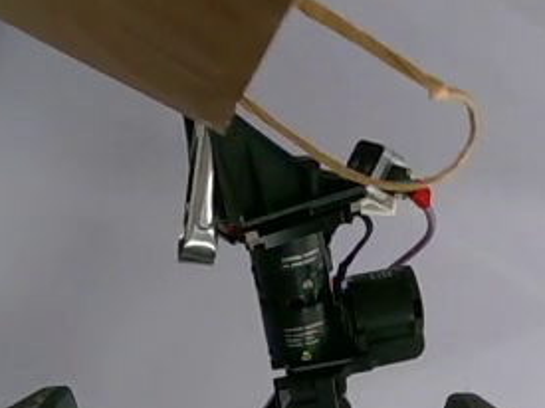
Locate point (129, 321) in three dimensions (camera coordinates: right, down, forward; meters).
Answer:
(-0.162, 0.134, 0.878)

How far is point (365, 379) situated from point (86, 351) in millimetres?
324

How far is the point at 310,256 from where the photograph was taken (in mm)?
565

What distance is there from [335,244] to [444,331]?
172mm

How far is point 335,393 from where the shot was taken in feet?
1.882

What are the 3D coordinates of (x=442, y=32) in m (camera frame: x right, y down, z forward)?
(0.185, -0.182, 0.875)

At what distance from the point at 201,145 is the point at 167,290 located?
350 mm

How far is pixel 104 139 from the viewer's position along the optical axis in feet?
2.824

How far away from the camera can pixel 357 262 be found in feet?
2.896

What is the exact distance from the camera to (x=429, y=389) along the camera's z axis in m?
0.895

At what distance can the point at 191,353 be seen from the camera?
0.883 meters

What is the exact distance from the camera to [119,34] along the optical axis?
30.3 cm

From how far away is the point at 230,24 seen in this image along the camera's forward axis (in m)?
0.254

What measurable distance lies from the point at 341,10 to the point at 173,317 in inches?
15.03

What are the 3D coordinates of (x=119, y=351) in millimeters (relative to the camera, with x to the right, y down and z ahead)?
(-174, 169, 880)

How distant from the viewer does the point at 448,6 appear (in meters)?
0.873

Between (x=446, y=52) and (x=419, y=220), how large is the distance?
0.184 m

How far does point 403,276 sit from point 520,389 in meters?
0.400
